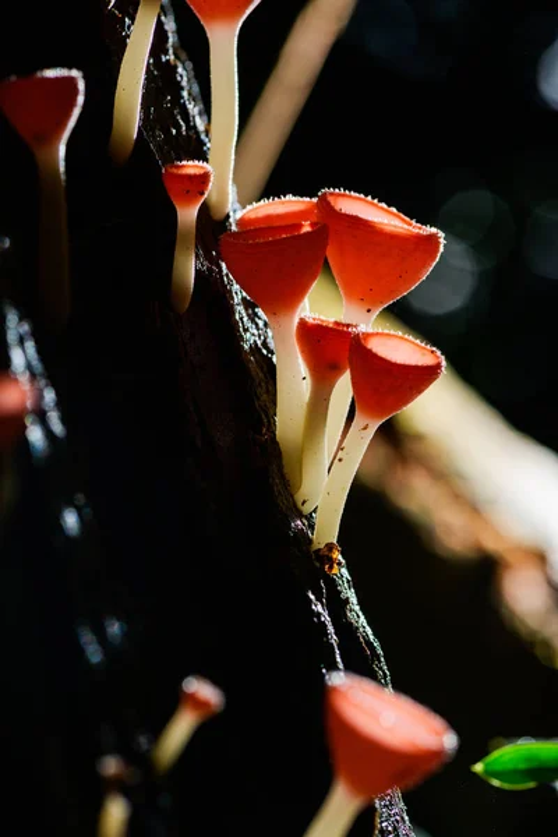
[INFO] the white mushroom stem near (222, 115) width across: 0.4 cm
[INFO] the red cup fungus near (281, 300) camera range: 17.8 cm
[INFO] real length of the white mushroom stem near (222, 115): 3.2 cm
[INFO] estimated width of the small red mushroom near (370, 267): 1.5 cm
